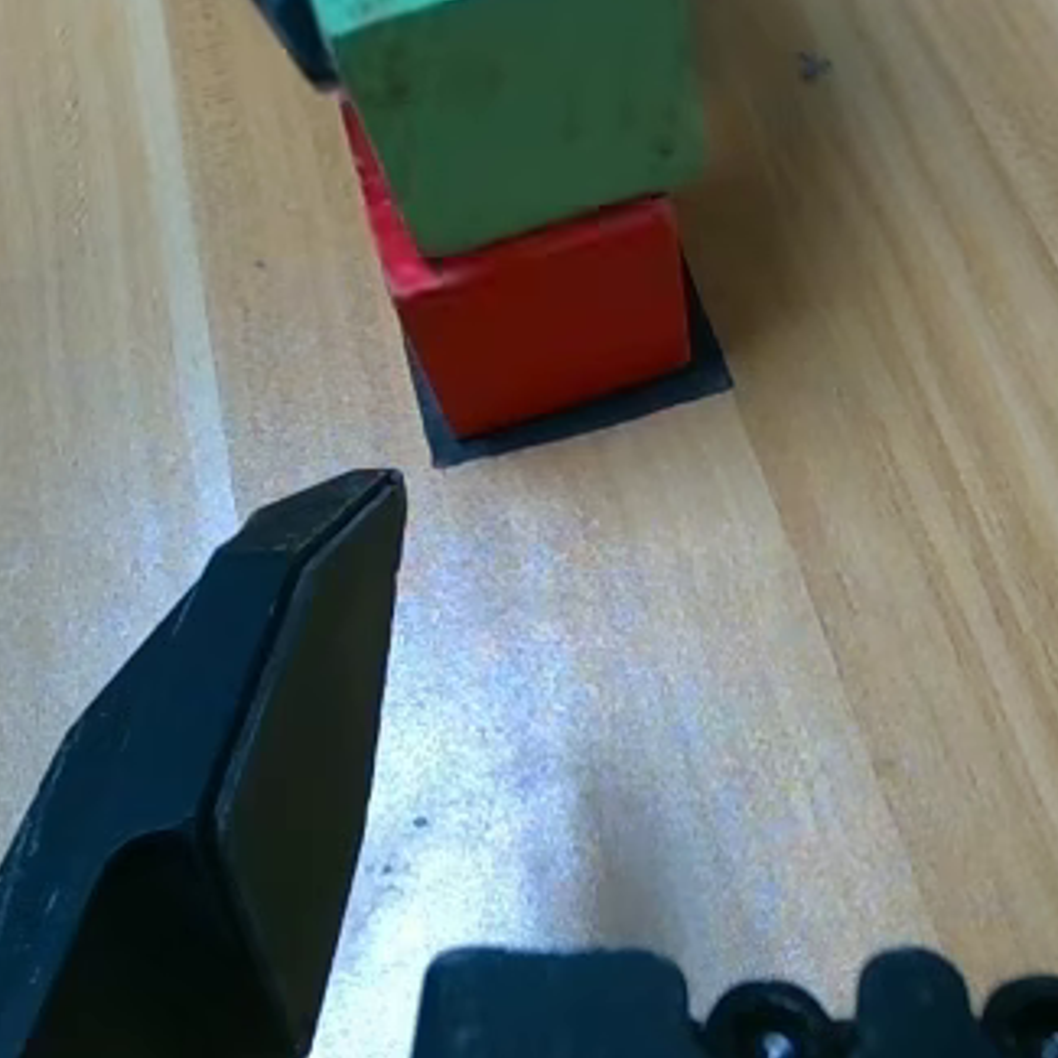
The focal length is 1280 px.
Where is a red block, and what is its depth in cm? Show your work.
Pixel: (545, 320)
Opposite edges: (387, 276), (667, 204)
Size in pixels = sqrt((667 - 387)**2 + (276 - 204)**2) = 289 px
True size ~ 3.9 cm
Distance = focal length * true size / size in pixels = 1280 * 3.9 / 289 = 17.3 cm
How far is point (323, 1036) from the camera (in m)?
0.163
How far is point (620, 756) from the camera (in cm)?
17.7
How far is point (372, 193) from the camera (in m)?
0.177
